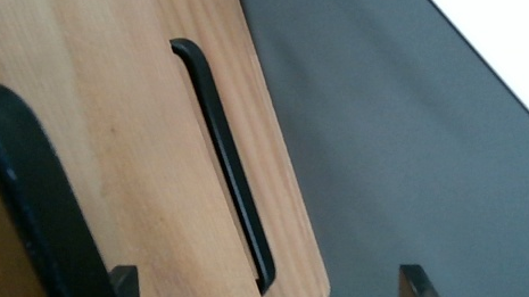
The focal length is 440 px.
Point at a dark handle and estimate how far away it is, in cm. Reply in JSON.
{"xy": [186, 48], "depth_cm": 24.2}
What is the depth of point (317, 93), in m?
0.36
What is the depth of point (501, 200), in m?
0.33
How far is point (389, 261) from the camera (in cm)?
38.3
